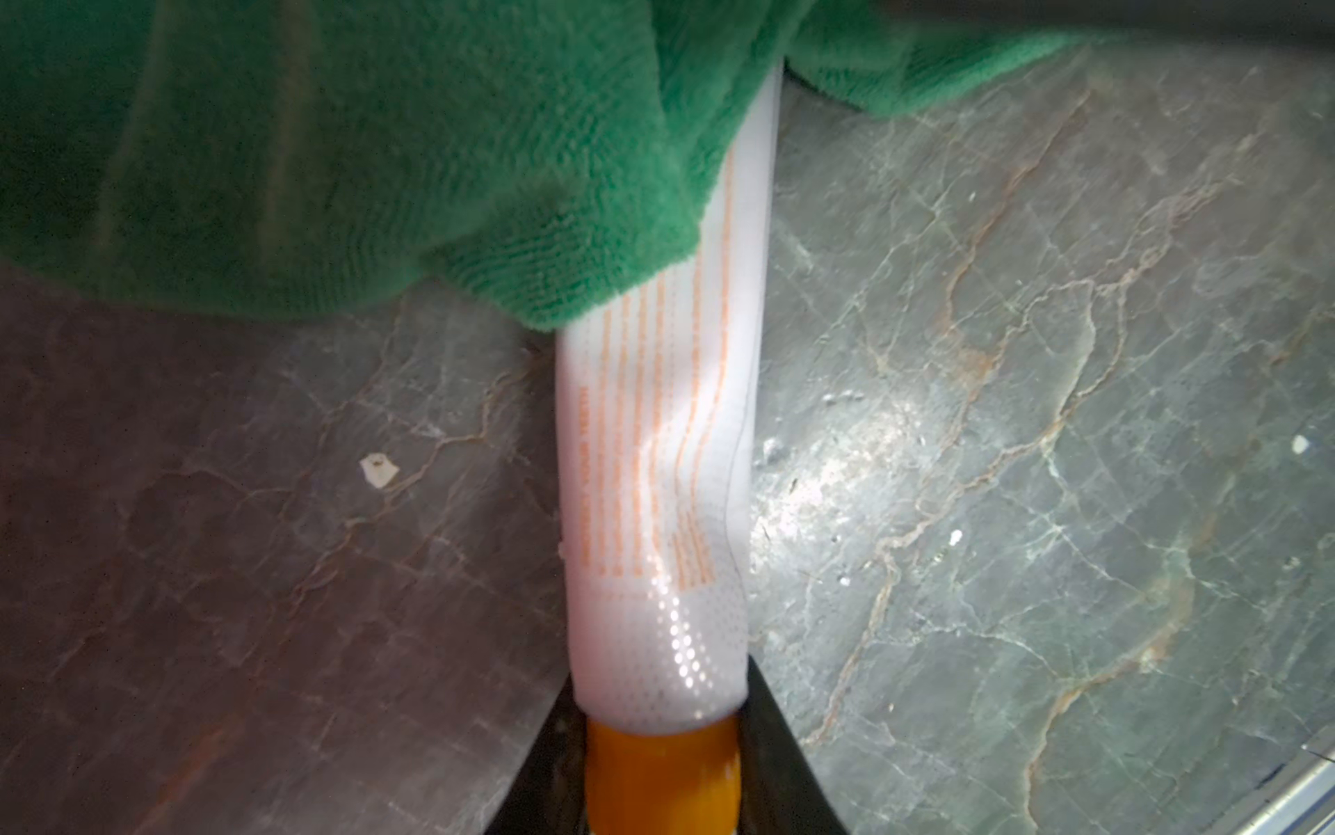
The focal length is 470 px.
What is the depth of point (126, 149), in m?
0.076
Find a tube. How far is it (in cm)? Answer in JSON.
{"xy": [669, 662], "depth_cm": 6.9}
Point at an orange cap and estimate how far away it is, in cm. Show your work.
Position in the image: (660, 784)
Opposite edges: (585, 775), (739, 775)
Size in the image = 739 − 585 = 154 px
Actual size ≈ 2.4 cm
Depth = focal length × actual size ÷ size in the image = 470 × 2.4 ÷ 154 = 7.3 cm
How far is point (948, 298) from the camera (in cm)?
11.2
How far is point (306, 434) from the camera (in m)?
0.099
